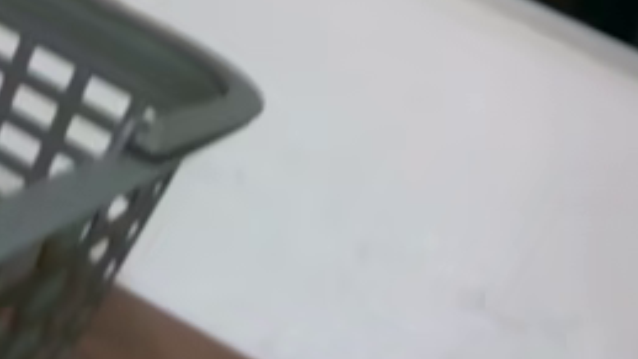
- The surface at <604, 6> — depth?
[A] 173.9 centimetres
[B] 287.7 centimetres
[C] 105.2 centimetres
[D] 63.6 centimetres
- [D] 63.6 centimetres
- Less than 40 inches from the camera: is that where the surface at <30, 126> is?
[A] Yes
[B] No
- [A] Yes
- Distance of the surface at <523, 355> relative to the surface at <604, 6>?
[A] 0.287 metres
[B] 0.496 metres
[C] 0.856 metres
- [A] 0.287 metres
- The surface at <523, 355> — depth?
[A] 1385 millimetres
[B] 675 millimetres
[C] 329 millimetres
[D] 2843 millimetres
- [B] 675 millimetres
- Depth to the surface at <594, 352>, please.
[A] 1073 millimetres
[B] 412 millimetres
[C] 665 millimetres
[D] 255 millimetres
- [C] 665 millimetres
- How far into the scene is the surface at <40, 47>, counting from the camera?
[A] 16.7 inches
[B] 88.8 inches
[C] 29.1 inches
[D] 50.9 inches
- [A] 16.7 inches
